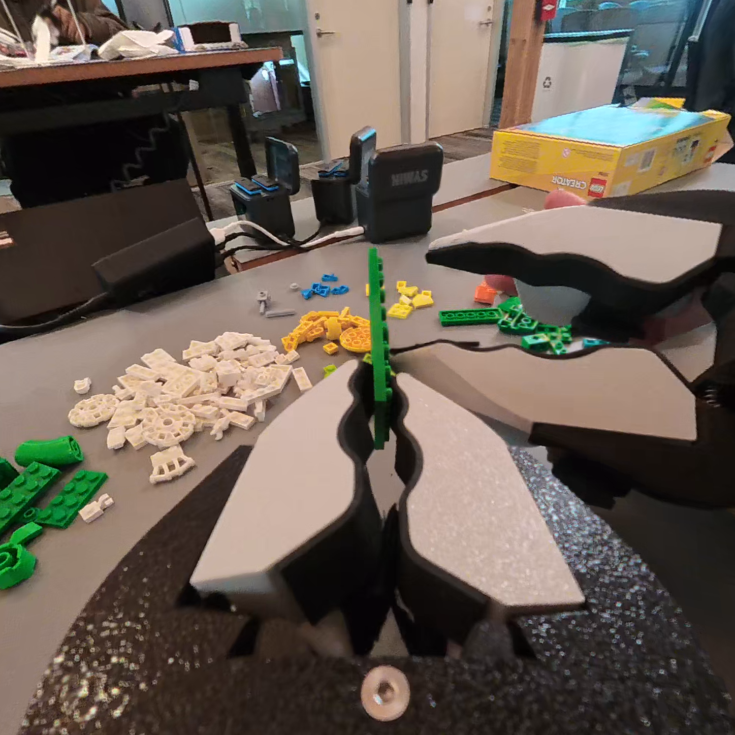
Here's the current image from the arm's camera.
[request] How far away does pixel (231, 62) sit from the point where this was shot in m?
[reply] 1.4 m
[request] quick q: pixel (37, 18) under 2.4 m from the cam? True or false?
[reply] True
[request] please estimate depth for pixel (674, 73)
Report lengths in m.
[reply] 4.1 m
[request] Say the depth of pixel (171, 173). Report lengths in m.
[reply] 1.5 m
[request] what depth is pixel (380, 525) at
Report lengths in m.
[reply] 0.2 m
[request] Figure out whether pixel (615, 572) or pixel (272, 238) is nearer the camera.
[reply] Pixel (615, 572)
